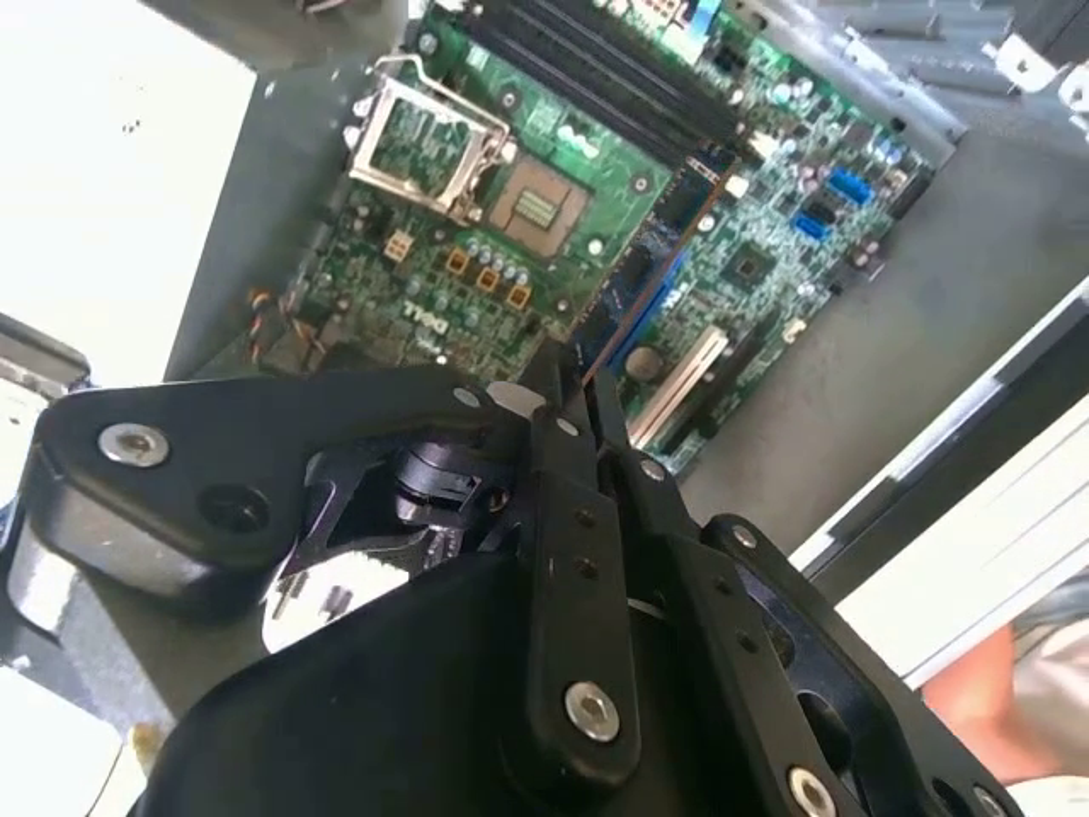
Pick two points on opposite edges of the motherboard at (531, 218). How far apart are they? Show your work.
Real size ≈ 24.8 cm
Opposite edges: (358, 126), (783, 352)
Size in pixels = √((783 − 358)² + (352 − 126)²) = 481 px
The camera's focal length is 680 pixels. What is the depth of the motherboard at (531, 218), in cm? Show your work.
Distance from the camera = focal length × real size / size in pixels = 680 × 24.8 / 481 = 35.1 cm
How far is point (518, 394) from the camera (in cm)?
13.2
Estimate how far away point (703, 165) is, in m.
0.138
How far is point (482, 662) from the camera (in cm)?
7.3
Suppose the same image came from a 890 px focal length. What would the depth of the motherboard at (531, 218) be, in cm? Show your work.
Distance from the camera = focal length × real size / size in pixels = 890 × 24.8 / 481 = 45.9 cm
